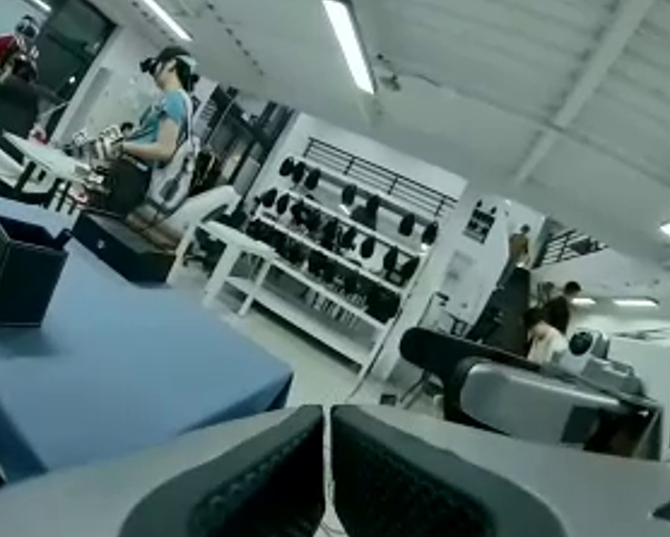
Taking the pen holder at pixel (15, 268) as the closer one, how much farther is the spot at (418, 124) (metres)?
3.73 m
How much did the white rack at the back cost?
I can't tell its price from a photo.
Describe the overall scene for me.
This is a tilted view of a bright indoor workspace with white walls and long ceiling lights. A table with a blue covering is in the left foreground, and a white rack full of dark items stands further back. Several people are around the room, and two dark gripper fingers show at the bottom.
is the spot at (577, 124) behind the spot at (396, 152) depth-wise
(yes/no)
no
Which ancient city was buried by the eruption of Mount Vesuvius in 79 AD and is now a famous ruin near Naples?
It was Pompeii.
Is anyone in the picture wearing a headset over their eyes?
Yes, a person on the left has a dark headset on.
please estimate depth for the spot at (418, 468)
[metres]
0.07 m
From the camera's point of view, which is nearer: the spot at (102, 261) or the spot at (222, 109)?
the spot at (102, 261)
